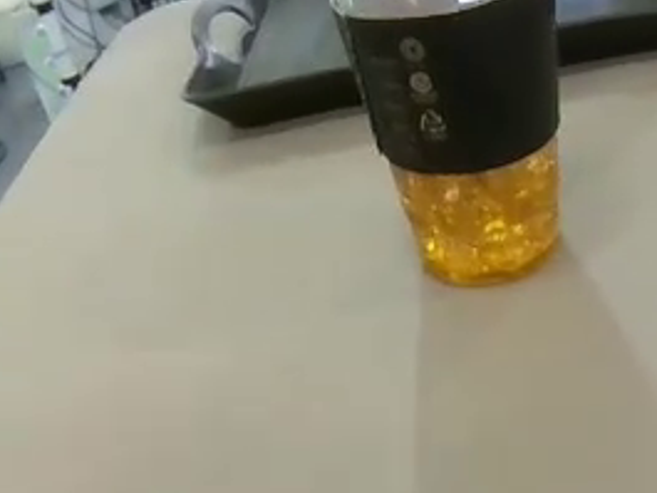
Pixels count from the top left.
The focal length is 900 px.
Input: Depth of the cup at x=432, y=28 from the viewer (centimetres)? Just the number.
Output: 26.5
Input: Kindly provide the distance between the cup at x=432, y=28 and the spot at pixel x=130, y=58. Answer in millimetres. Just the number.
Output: 462
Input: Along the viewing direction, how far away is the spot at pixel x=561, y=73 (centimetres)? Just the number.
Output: 46.8
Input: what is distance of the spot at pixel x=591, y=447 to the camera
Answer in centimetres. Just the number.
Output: 25.1
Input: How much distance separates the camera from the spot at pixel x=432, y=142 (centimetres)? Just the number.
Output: 29.2
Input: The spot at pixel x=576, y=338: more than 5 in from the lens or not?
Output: Yes.
